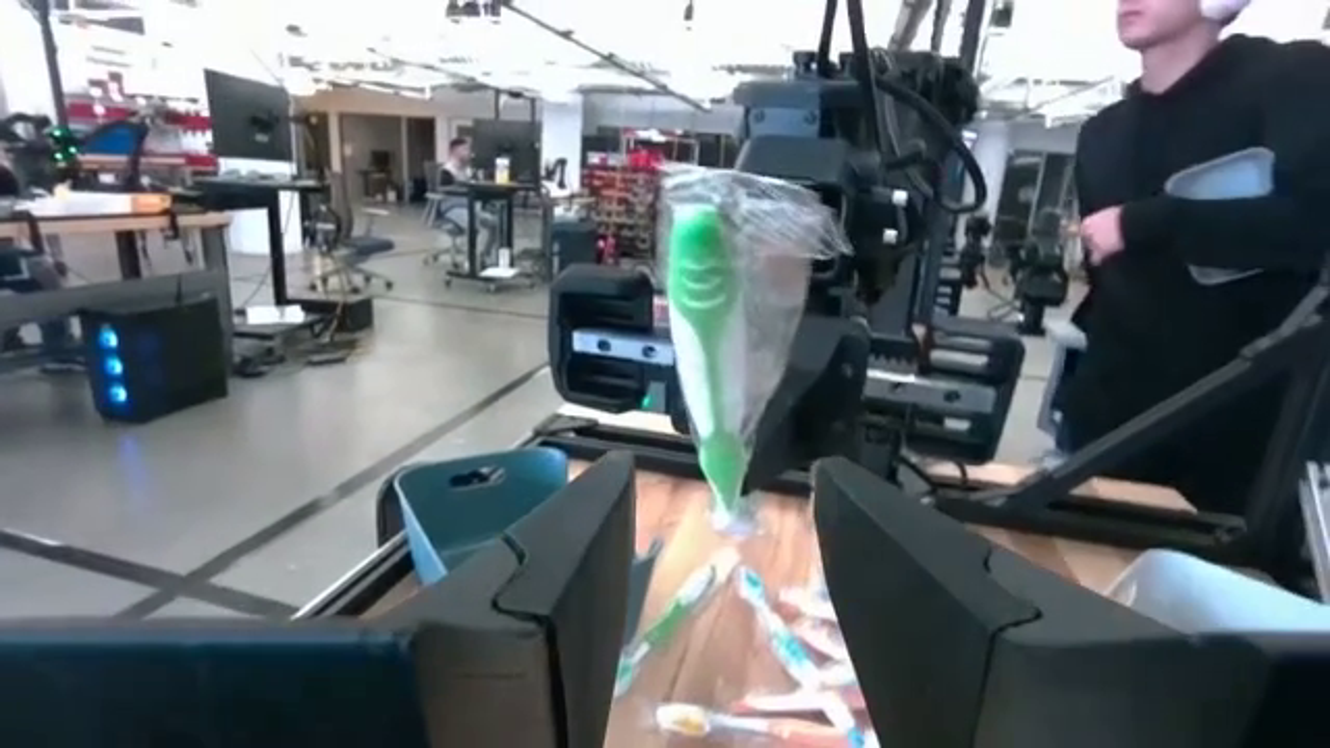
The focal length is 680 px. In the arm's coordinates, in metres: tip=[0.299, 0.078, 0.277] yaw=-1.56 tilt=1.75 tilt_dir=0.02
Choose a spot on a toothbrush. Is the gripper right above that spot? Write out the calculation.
Toothbrush: pixel (703, 283)
Where the gripper would land: below the image
Gap right in the image ≈ -0.006 m
Gap up in the image ≈ 0.027 m
Image right, in the arm's axes = (cos(yaw), sin(yaw)) = (cos(-1.56), sin(-1.56)) = (0.011, -1.000)
Image up, in the arm's axes = (-sin(yaw), cos(yaw)) = (1.000, 0.011)
Move = gap right · image right + gap up · image up = -0.006 · (0.011, -1.000) + 0.027 · (1.000, 0.011) = (0.027, 0.006) m
Target = tip + move = (0.299, 0.078) + (0.027, 0.006) = (0.326, 0.084) m
Distance to move = √(0.027² + 0.006²) = 0.028 m
Lined up (within 0.02 m)? 0.028 ≥ 0.02, so no
